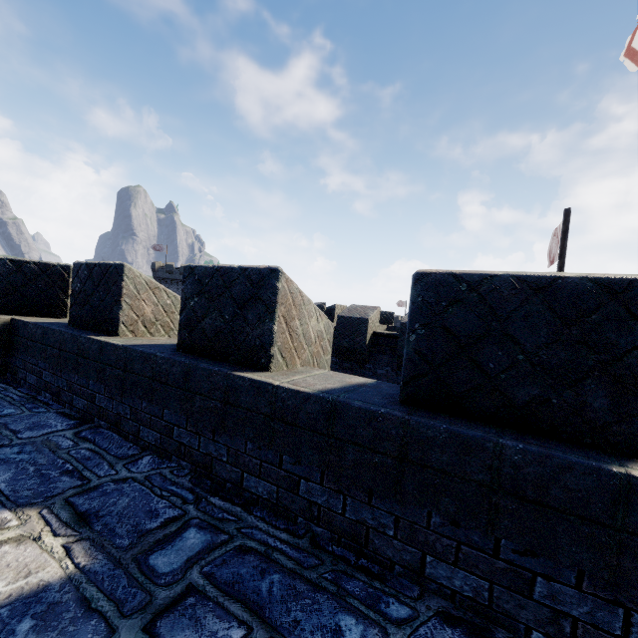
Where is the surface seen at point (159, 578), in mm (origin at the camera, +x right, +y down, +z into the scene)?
(-932, 1513, 1858)

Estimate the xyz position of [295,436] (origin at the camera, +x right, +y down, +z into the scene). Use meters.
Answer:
(-0.18, 0.90, 2.44)

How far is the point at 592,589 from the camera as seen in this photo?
158cm

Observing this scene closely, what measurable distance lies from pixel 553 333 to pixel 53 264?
7164 millimetres

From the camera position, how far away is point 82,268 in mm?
4625

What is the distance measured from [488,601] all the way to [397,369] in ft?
33.4

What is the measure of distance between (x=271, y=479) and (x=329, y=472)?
1.83ft

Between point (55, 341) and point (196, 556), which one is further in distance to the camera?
point (55, 341)

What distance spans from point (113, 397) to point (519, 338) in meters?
4.11

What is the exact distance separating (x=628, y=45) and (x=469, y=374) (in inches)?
178

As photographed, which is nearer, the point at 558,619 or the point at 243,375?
the point at 558,619

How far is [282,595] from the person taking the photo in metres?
1.83

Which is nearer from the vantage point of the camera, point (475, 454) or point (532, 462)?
point (532, 462)

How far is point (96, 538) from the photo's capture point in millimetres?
2105

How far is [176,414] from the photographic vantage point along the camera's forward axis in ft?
10.3

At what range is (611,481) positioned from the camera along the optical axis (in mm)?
1543

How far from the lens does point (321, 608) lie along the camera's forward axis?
5.82 feet

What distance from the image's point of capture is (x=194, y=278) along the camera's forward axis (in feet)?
11.4

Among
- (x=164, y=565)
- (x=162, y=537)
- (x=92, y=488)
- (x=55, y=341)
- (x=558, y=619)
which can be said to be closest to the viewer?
(x=558, y=619)

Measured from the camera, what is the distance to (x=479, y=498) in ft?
5.97

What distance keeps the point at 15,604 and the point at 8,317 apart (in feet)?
17.2

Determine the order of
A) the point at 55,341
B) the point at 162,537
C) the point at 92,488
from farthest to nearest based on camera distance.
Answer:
the point at 55,341 > the point at 92,488 > the point at 162,537

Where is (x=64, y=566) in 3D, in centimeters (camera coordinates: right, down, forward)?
(-150, 146, 188)
